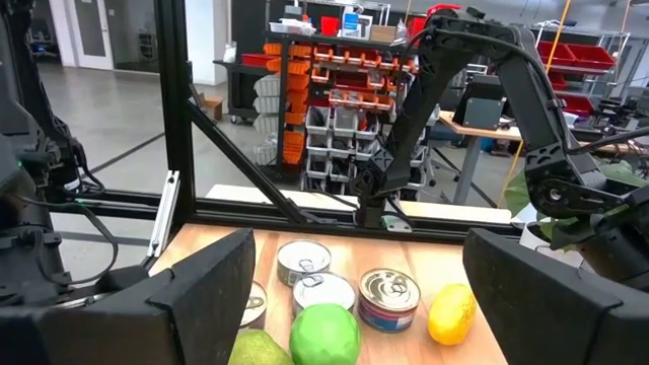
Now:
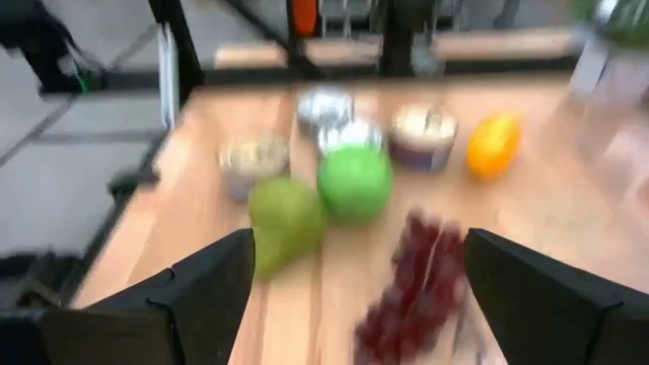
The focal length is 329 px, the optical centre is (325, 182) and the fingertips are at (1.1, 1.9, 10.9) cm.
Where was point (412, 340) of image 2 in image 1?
out of view
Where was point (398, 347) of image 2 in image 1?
out of view
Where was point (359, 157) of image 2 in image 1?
[332, 319]
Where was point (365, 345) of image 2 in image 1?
out of view
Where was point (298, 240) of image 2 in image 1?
out of view
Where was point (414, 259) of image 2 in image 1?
out of view
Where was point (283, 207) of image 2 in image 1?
[256, 364]
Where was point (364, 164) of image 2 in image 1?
[336, 327]
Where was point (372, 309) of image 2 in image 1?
out of view
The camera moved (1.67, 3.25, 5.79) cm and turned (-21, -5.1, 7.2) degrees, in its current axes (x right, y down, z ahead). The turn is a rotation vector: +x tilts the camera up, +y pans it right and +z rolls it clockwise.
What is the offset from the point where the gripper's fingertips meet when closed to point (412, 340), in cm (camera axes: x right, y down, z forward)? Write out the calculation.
In image 1: out of view, so can't triangulate
Depth by eye ≈ 24.9 cm
Right of the camera = (x - centre x) * depth / focal length = (412 - 325) * 24.9 / 329 = 6.6 cm
Down from the camera = (y - centre y) * depth / focal length = (340 - 182) * 24.9 / 329 = 12.0 cm
From the fingertips = (right, down, depth) - fingertips = (6.6, 12.0, 24.9) - (1.1, 1.9, 10.9) = (5.5, 10.1, 14.0) cm
Between the fingers? no
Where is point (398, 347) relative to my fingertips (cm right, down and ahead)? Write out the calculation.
In image 1: out of view, so can't triangulate
Depth by eye ≈ 24.9 cm
Right of the camera = (x - centre x) * depth / focal length = (398 - 325) * 24.9 / 329 = 5.5 cm
Down from the camera = (y - centre y) * depth / focal length = (347 - 182) * 24.9 / 329 = 12.5 cm
From the fingertips = (right, down, depth) - fingertips = (5.5, 12.5, 24.9) - (1.1, 1.9, 10.9) = (4.4, 10.6, 14.0) cm
Between the fingers? no
